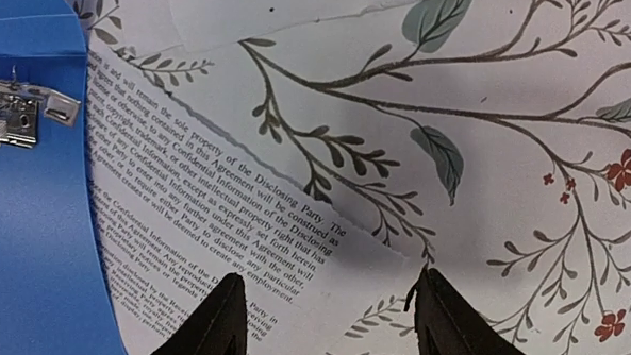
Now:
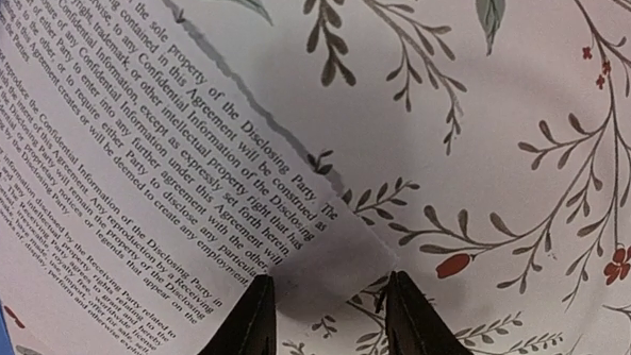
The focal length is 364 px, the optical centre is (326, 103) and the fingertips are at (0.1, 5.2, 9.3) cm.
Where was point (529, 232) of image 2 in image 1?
[508, 318]
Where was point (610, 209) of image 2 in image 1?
[589, 289]
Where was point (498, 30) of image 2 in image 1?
[459, 185]
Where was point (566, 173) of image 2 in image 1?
[537, 273]
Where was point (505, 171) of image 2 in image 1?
[478, 282]
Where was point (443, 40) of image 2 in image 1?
[411, 202]
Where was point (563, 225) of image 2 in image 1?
[541, 309]
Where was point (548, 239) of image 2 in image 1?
[528, 320]
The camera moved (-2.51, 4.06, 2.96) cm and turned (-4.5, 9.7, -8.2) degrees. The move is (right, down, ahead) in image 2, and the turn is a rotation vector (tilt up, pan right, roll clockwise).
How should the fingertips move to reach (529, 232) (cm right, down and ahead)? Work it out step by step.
In image 1: (508, 318)
Lens distortion: noticeable, but triangulation still works here
Corrected for the turn = (508, 318) rotated by (4.5, -9.7, 8.2) degrees = (404, 287)
Shift in x = 404 - 529 = -125 px
Pixels from centre = 404 - 326 = 78 px
Depth = (focal length · move right - pixels from centre · move ahead) / shift = (364 · (-2.51) - 78 · 2.96) / (-125) = (-913.64 - 230.88) / (-125) = -1144.52 / (-125) = 9.2 cm
Right of the camera ≈ 6.1 cm
Down from the camera ≈ 3.8 cm
Offset = (right, down, depth) - fingertips = (6.1, 3.8, 9.2) - (0.1, 5.2, 9.3) = (6.0, -1.4, -0.1) cm
Would the fingertips close on that exact spot? no
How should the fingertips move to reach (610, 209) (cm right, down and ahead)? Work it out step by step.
In image 1: (589, 289)
Lens distortion: noticeable, but triangulation still works here
Corrected for the turn = (589, 289) rotated by (4.5, -9.7, 8.2) degrees = (475, 266)
Shift in x = 475 - 610 = -135 px
Pixels from centre = 475 - 326 = 149 px
Depth = (focal length · move right - pixels from centre · move ahead) / shift = (364 · (-2.51) - 149 · 2.96) / (-135) = (-913.64 - 441.04) / (-135) = -1354.68 / (-135) = 10.0 cm
Right of the camera ≈ 10.3 cm
Down from the camera ≈ 3.9 cm
Offset = (right, down, depth) - fingertips = (10.3, 3.9, 10.0) - (0.1, 5.2, 9.3) = (10.2, -1.3, 0.7) cm
Would the fingertips close on that exact spot? no
